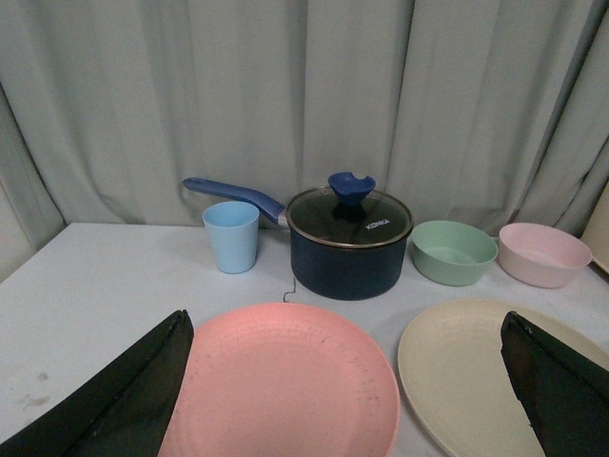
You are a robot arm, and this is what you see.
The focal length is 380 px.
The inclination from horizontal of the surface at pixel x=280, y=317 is 49 degrees.
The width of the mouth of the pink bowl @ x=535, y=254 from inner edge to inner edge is 12.1cm.
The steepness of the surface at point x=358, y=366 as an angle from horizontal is 34 degrees.
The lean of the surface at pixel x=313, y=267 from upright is 5 degrees.
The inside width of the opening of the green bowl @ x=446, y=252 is 11.4cm.
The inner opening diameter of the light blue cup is 6.8cm.
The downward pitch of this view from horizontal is 31 degrees.
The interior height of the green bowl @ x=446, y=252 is 4.4cm.
